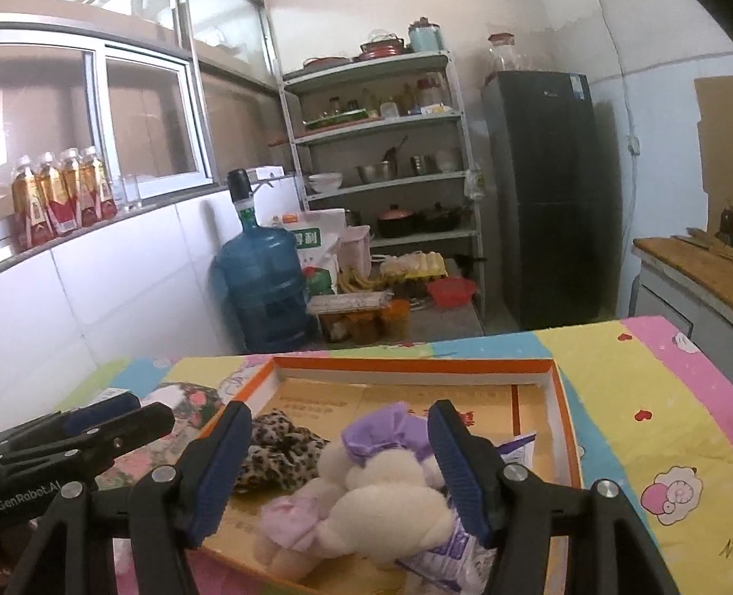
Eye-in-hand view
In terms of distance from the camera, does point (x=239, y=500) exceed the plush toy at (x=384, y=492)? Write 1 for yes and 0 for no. 1
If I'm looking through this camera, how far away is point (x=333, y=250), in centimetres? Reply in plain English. The estimated depth of point (x=333, y=250) from the camera is 139.1 cm.
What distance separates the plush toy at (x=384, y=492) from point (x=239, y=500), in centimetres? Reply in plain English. A string stretched from the plush toy at (x=384, y=492) to point (x=239, y=500) would measure 14.8 cm.
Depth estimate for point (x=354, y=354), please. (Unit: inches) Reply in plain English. The z-distance from the camera to point (x=354, y=354) is 16.6 in.
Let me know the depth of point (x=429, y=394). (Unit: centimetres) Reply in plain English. Relative to the camera, point (x=429, y=394) sits at a depth of 31.2 cm.
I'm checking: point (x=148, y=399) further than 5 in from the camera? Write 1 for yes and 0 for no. 1
